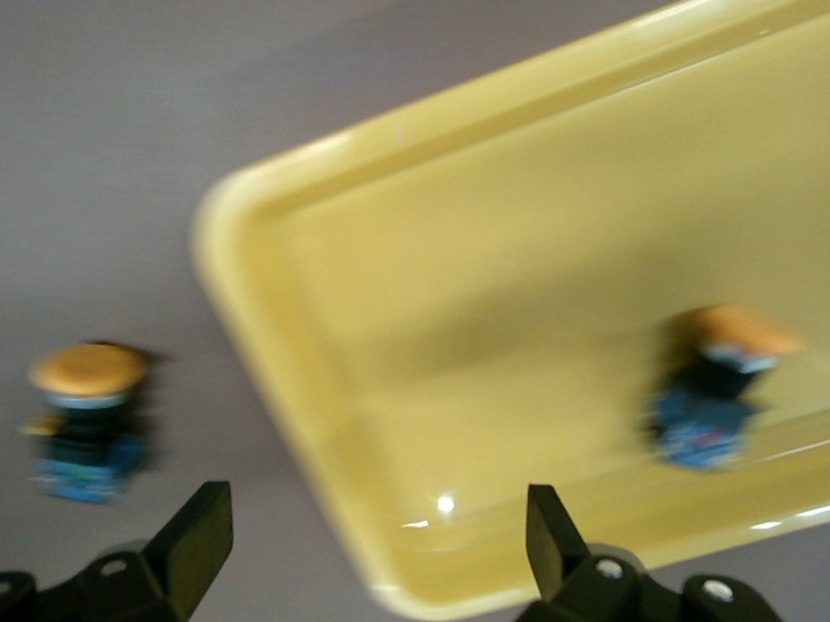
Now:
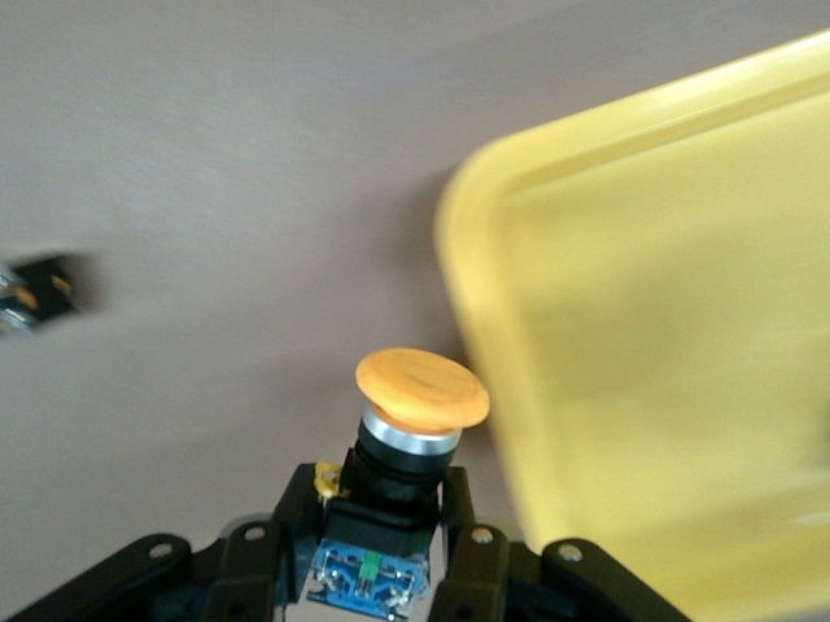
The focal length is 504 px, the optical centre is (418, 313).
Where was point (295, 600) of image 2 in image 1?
on the gripper
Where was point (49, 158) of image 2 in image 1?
out of view
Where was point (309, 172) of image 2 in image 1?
[84, 197]
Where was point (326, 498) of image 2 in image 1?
moved
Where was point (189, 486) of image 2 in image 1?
[28, 478]
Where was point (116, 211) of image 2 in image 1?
out of view
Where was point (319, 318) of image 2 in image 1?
[118, 329]
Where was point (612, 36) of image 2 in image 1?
[352, 60]
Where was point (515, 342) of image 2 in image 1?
[292, 350]
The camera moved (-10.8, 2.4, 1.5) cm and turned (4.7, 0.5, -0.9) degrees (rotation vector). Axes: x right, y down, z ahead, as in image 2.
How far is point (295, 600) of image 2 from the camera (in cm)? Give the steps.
Match in image 1: it moves with the camera, so can't triangulate
Depth by eye ≈ 12.6 cm
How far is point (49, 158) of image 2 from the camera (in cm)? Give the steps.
Match in image 1: out of view, so can't triangulate
Depth by eye ≈ 21.3 cm
